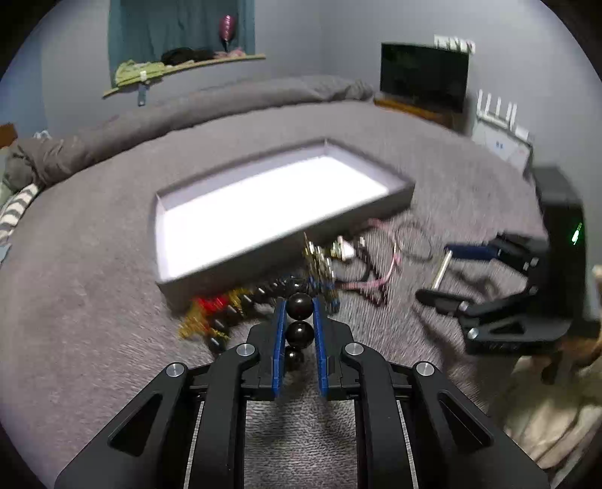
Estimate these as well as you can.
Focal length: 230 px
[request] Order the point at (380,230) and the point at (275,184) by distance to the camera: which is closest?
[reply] the point at (380,230)
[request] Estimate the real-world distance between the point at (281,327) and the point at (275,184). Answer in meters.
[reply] 0.256 meters
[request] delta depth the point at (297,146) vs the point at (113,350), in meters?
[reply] 0.209 meters
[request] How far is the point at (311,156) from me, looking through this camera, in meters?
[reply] 0.367 meters
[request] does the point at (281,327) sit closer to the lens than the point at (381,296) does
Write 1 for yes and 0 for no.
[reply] 1
